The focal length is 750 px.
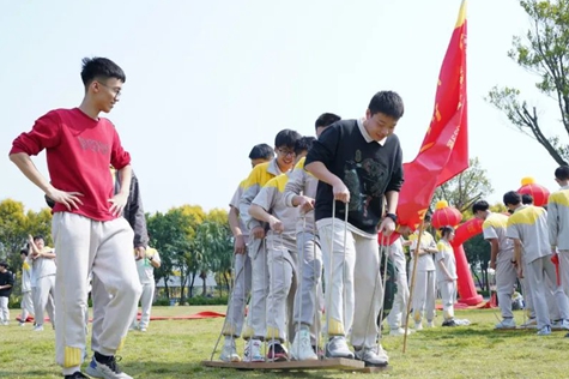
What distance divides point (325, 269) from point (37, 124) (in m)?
2.49

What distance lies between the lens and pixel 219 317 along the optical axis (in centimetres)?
2127

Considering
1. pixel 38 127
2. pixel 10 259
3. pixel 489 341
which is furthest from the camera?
pixel 10 259

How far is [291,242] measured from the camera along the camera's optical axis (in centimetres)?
725

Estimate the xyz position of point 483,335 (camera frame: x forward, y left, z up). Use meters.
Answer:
(10.90, -2.85, -2.09)

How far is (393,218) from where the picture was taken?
6285 mm

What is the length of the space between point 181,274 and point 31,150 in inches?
2692

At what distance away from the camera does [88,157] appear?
537cm

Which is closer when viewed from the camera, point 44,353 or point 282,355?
point 282,355

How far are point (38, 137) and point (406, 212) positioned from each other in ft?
14.1

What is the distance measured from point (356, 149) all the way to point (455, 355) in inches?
109

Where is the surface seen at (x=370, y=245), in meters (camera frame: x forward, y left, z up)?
(6.33, -0.72, -0.47)

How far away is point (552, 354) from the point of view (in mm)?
7580

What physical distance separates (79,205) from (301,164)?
7.46 feet

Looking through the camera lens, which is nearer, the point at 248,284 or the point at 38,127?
the point at 38,127

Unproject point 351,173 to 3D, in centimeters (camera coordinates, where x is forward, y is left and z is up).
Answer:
(617, -55, 13)

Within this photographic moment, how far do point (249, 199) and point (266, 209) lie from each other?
0.57 metres

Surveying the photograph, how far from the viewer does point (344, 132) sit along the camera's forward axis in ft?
20.4

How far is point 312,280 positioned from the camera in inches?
267

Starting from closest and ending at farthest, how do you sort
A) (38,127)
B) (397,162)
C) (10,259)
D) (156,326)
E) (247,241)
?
(38,127)
(397,162)
(247,241)
(156,326)
(10,259)

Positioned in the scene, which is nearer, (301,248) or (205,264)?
(301,248)

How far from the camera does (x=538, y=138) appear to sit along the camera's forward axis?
28.5m

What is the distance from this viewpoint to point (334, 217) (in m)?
6.07
